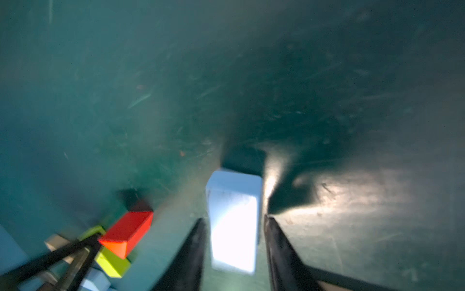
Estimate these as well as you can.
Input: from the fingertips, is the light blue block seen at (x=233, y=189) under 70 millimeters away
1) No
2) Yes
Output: 2)
